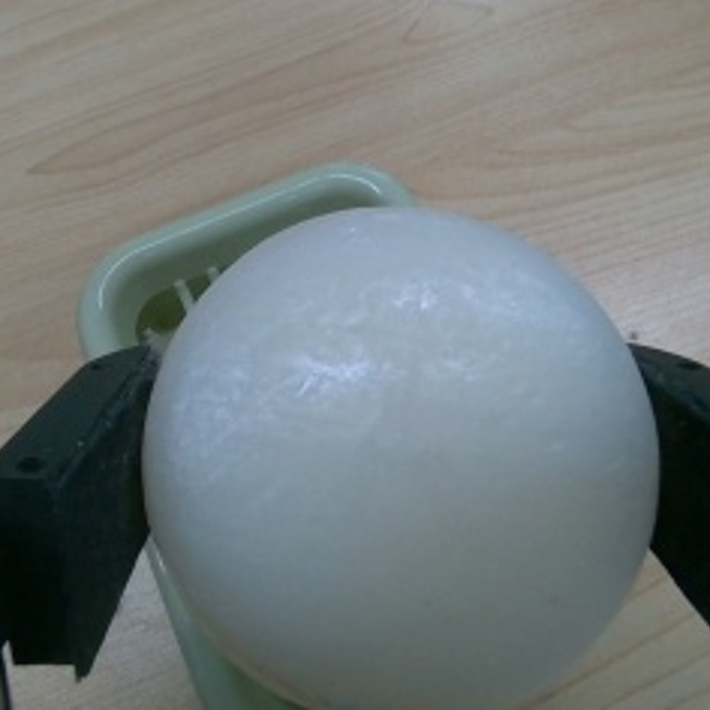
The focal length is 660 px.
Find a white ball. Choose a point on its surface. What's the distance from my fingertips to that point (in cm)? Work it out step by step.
Where the fingertips would meet: pixel (374, 392), depth ~ 11.4 cm
White ball: pixel (401, 464), depth ~ 7.0 cm
Forward = object depth - fingertip depth = 7.0 - 11.4 = -4.4 cm
Right of the fingertips ~ -0.1 cm
Down from the fingertips ~ 0.5 cm
Total distance = sqrt(forward**2 + right**2 + down**2) = sqrt((-4.4)**2 + (-0.1)**2 + 0.5**2) = 4.4 cm
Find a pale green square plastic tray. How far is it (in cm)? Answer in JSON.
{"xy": [148, 281], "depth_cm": 15.7}
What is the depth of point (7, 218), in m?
0.193
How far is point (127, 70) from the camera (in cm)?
20.9
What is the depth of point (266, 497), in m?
0.071
